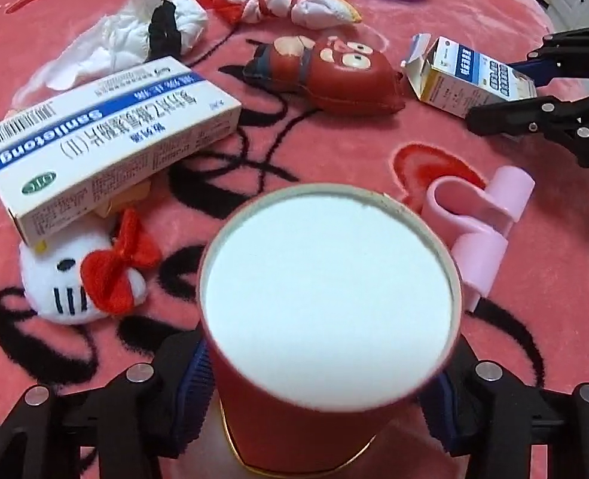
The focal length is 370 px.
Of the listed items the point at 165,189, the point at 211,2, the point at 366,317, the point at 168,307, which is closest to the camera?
the point at 366,317

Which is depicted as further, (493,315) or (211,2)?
(211,2)

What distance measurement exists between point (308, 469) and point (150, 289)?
8.8 centimetres

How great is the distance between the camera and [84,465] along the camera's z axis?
10.4cm

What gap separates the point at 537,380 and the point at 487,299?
0.045 meters

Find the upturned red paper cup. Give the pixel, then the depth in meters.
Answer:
(327,319), 0.062 meters

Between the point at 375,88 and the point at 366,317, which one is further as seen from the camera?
the point at 375,88

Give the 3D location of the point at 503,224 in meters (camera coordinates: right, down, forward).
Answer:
(0.088, -0.005, 0.137)

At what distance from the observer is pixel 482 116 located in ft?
0.560

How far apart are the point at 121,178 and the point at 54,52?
168 millimetres

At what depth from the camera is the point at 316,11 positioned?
18.5 centimetres

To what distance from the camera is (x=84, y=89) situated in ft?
0.443

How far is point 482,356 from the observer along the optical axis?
0.429 ft

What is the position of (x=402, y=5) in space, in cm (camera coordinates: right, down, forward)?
(8.3, -18.1, 23.5)

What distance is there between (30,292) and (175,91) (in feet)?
0.348

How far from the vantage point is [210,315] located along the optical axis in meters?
0.062

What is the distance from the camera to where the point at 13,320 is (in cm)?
12.4

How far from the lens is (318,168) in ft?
0.550
